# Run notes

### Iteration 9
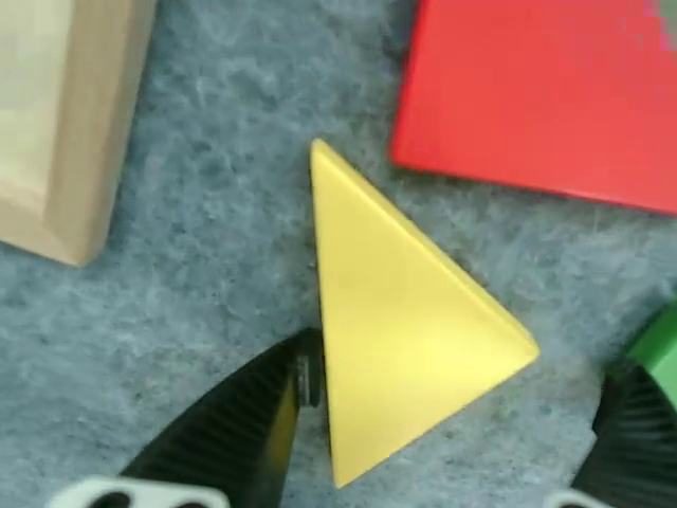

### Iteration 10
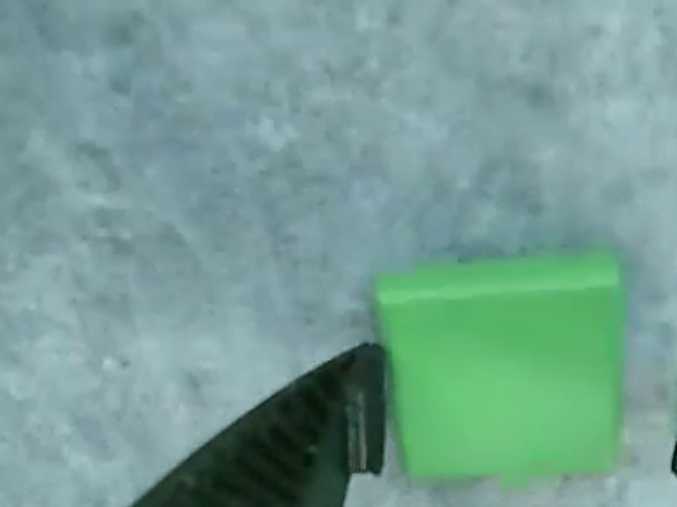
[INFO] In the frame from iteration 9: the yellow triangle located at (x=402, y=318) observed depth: 0.101 m
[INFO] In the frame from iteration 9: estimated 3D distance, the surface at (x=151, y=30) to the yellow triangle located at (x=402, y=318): 0.072 m
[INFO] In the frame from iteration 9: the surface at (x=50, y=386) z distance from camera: 0.126 m
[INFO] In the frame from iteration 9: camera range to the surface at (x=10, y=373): 0.124 m
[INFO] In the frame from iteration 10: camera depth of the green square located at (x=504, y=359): 0.116 m
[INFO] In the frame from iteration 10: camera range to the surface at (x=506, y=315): 0.113 m
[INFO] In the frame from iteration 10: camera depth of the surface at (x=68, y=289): 0.131 m
